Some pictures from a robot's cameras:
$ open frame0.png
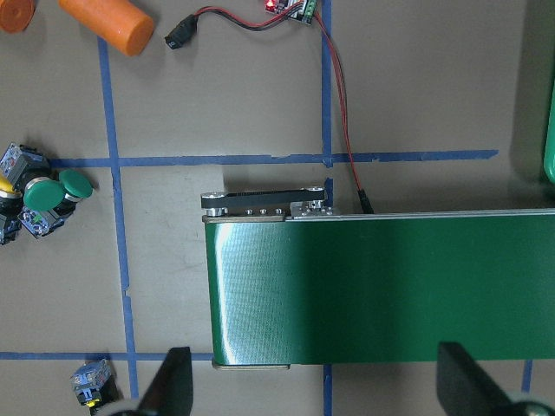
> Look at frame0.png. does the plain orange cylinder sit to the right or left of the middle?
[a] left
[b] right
[a]
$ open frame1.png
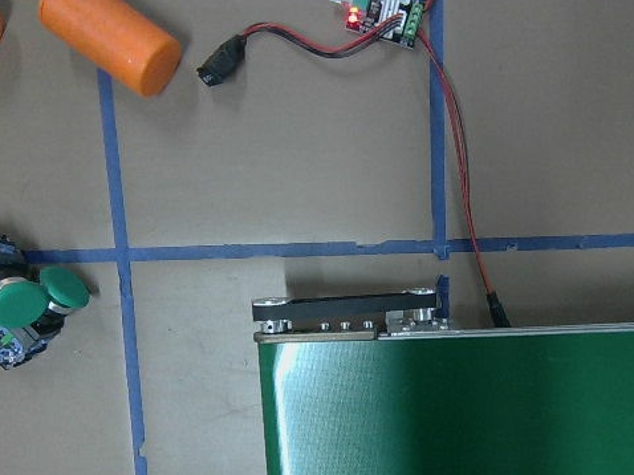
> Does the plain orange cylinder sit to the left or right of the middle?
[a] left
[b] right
[a]
